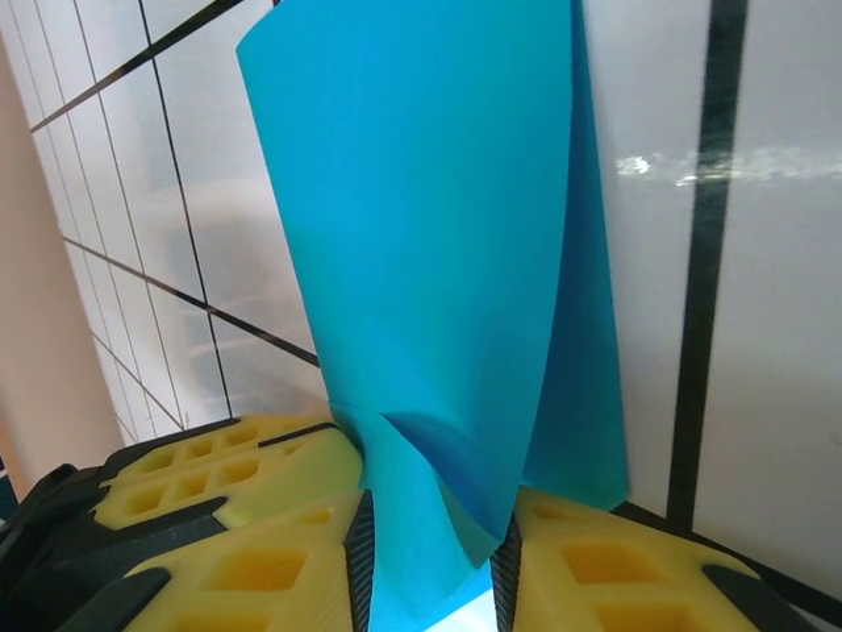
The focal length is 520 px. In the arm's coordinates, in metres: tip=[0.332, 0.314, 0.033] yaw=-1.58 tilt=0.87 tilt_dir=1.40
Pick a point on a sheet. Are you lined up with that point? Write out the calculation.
Sheet: at (436, 237)
Where the gripper would land if it went straight down: (490, 478)
Error right in the image ≈ -0.015 m
Error up in the image ≈ 0.046 m
Image right, in the arm's axes = (cos(yaw), sin(yaw)) = (cos(-1.58), sin(-1.58)) = (-0.009, -1.000)
Image up, in the arm's axes = (-sin(yaw), cos(yaw)) = (1.000, -0.009)
Move = error right · image right + error up · image up = -0.015 · (-0.009, -1.000) + 0.046 · (1.000, -0.009) = (0.046, 0.015) m
Target = tip + move = (0.332, 0.314) + (0.046, 0.015) = (0.378, 0.329) m
Length of the move = √(0.046² + 0.015²) = 0.048 m
Lined up (within 0.02 m)? 0.048 ≥ 0.02, so no
